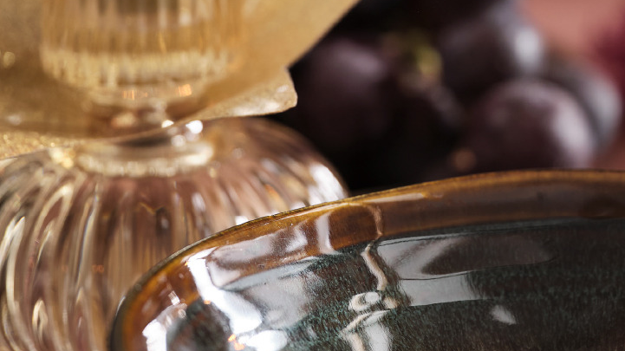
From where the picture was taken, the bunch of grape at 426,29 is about 45.4 cm away.
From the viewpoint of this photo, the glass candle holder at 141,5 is 32.9 cm away.
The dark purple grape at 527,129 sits 40.9 cm from the camera.
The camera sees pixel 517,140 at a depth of 40.9 cm.
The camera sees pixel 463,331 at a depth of 29.9 cm.
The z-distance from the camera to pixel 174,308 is 27.7 cm.
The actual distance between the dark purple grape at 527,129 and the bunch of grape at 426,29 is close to 5.7 cm.
